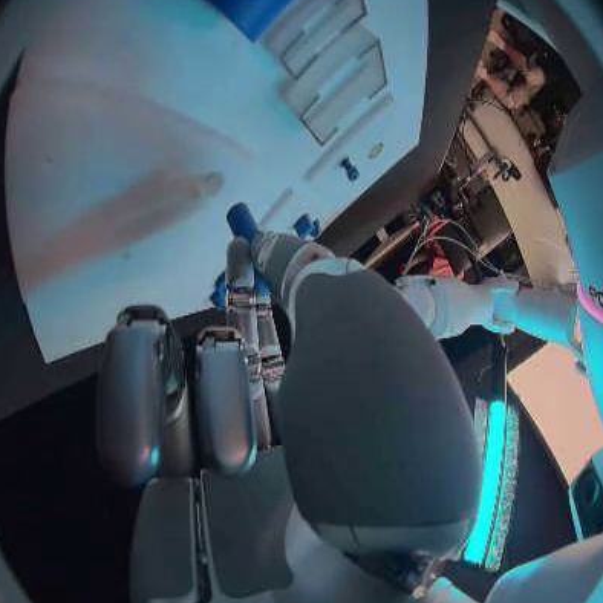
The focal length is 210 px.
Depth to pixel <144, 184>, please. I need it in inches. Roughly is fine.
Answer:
4 inches
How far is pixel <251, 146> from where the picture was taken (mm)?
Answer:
133 millimeters
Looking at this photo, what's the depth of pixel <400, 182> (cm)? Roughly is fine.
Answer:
39 centimeters
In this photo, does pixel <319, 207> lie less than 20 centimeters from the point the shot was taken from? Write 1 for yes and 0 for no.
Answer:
0
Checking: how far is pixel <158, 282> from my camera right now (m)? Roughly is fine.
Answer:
0.18 meters
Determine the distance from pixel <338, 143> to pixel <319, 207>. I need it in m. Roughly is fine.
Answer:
0.09 meters
